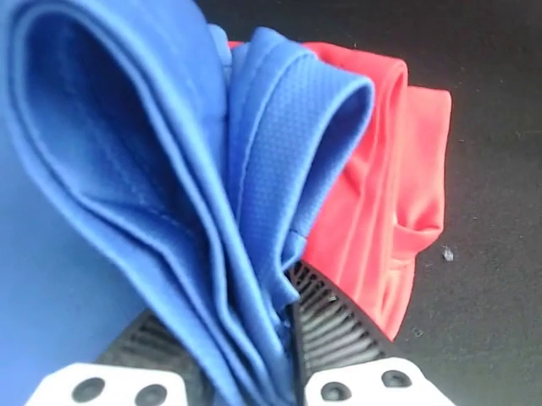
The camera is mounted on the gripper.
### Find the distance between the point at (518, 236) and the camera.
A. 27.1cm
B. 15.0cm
A

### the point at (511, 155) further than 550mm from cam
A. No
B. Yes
A

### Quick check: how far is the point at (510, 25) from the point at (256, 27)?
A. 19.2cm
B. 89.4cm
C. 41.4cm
A

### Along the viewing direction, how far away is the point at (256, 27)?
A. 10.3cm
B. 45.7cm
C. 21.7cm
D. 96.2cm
C

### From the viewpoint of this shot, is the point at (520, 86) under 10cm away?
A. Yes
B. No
B

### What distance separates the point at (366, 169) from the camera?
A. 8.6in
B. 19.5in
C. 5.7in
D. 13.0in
C

